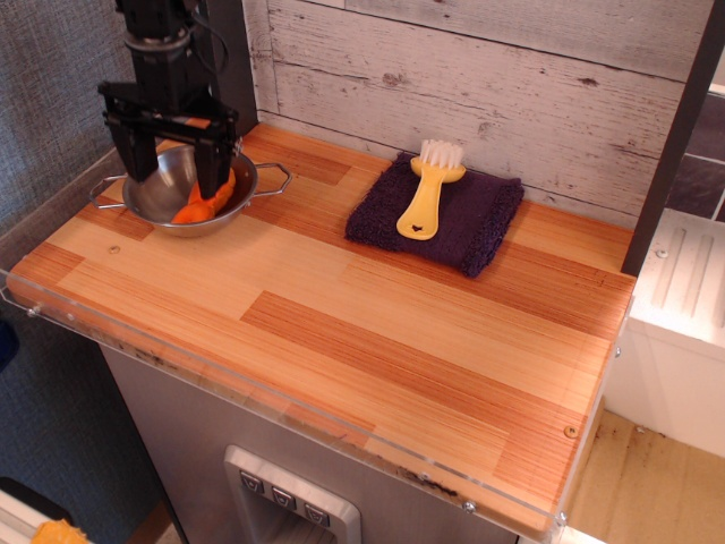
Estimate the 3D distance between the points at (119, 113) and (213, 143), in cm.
7.3
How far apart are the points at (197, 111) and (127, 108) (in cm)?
5.6
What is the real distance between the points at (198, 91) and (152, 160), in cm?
7.3
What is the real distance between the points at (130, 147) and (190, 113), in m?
0.06
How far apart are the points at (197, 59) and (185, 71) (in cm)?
1.7
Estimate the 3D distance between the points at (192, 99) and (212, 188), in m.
0.06
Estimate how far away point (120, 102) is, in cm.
47.1
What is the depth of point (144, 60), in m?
0.43
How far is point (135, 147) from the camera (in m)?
0.48
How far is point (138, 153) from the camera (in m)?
0.49
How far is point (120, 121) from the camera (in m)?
0.46
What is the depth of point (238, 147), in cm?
46.3
